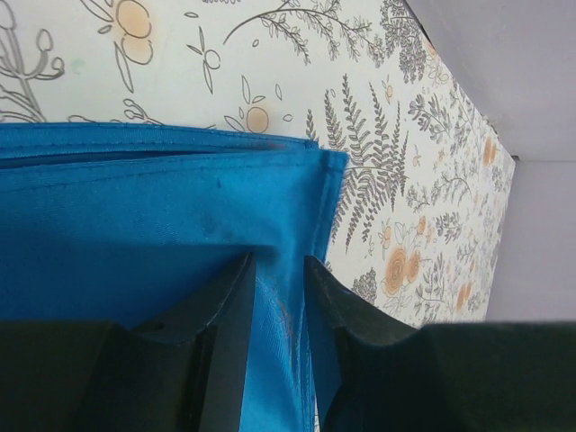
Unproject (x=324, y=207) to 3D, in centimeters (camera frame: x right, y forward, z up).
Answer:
(2.1, 17.3, 0.6)

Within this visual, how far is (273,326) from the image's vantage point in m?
0.161

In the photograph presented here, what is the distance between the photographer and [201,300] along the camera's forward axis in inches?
3.66

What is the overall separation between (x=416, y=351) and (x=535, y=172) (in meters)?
0.813

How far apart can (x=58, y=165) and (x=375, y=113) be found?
0.596ft

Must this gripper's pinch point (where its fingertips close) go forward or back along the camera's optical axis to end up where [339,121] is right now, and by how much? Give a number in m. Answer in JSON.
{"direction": "forward", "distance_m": 0.041}

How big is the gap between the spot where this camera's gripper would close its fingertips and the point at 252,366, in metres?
0.050

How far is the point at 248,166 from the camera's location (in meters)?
0.136

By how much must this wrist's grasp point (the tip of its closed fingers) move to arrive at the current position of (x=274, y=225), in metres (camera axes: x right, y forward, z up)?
(-0.002, 0.002, 0.015)

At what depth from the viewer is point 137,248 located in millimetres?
109

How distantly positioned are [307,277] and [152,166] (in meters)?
0.063

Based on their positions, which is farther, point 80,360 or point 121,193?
point 121,193

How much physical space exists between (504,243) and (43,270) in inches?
31.38

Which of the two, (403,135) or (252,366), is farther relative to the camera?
(403,135)

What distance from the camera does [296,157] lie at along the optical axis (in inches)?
6.14

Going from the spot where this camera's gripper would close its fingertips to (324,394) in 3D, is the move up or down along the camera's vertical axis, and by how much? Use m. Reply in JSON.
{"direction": "down", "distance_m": 0.022}

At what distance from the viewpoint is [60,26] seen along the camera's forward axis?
0.290ft

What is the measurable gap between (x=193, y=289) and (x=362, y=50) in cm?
15.8

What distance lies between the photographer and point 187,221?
120mm

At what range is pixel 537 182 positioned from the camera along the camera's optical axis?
0.678 metres

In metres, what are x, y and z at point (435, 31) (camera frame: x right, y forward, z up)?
(0.119, 0.269, 0.145)

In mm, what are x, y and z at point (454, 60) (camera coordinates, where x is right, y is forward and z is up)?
(154, 310, 141)

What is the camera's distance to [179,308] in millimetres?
87

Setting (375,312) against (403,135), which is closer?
(375,312)

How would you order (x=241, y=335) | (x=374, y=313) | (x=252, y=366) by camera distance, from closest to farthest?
(x=374, y=313)
(x=241, y=335)
(x=252, y=366)

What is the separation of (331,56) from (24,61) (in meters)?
0.134

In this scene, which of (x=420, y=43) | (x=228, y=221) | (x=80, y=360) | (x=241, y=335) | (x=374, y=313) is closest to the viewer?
(x=80, y=360)
